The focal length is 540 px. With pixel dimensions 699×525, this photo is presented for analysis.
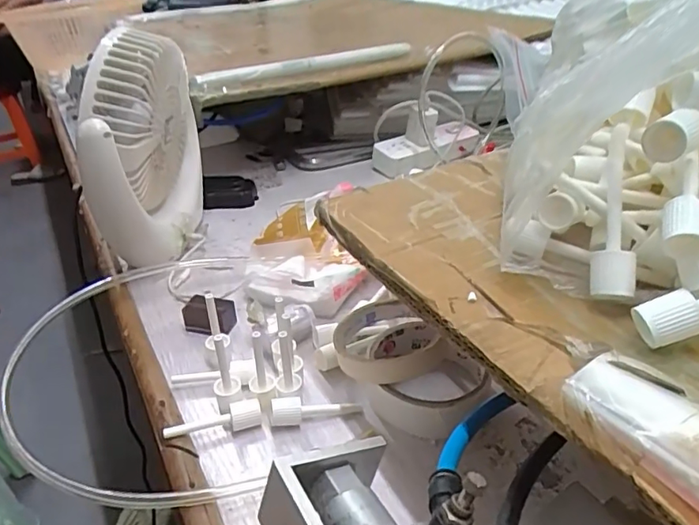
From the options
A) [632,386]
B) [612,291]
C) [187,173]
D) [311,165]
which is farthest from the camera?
[311,165]

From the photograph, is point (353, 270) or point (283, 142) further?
point (283, 142)

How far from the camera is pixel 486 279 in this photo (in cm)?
27.8

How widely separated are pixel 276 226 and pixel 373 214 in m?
0.181

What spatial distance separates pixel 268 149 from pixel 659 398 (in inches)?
27.90

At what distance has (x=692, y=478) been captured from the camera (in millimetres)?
163

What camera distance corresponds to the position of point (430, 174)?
38.6cm

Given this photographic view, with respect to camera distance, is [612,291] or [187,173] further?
[187,173]

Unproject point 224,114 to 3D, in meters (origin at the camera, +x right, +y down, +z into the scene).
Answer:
(-0.177, -0.210, 0.758)

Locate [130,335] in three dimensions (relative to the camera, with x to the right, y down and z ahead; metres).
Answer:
(-0.180, 0.060, 0.438)

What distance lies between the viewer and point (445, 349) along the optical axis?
363 millimetres

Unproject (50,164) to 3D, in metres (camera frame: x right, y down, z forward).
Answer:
(-1.449, -0.472, 2.557)

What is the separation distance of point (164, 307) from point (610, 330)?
1.242ft

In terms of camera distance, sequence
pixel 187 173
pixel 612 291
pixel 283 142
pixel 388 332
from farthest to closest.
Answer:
1. pixel 283 142
2. pixel 187 173
3. pixel 388 332
4. pixel 612 291

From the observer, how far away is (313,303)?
468mm

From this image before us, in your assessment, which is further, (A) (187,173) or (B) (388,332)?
(A) (187,173)

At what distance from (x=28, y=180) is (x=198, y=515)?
2707 mm

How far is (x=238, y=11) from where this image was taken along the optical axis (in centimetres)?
123.1

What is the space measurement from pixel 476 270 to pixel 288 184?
47.4 cm

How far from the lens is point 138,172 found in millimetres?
481

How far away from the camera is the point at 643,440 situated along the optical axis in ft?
0.575

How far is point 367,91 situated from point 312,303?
1.528ft

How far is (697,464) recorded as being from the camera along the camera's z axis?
167 mm
